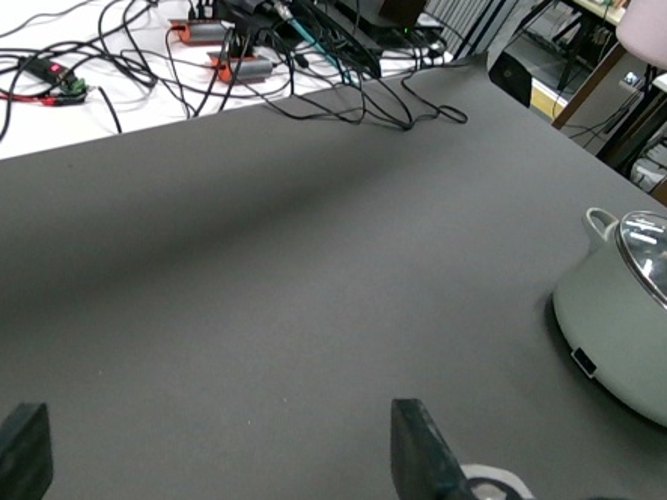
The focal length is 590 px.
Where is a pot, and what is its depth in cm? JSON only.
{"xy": [648, 304], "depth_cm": 60.7}
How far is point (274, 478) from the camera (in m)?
0.466
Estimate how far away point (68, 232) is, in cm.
57.6
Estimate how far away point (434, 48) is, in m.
1.254
